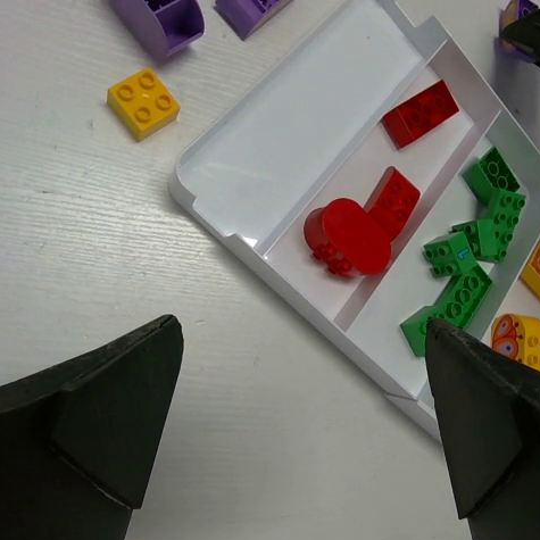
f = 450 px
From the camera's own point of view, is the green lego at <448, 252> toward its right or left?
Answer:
right
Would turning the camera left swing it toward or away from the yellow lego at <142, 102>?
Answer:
toward
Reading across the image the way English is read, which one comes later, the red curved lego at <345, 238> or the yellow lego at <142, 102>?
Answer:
the red curved lego
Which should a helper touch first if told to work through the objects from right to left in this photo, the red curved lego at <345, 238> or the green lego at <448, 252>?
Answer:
the green lego
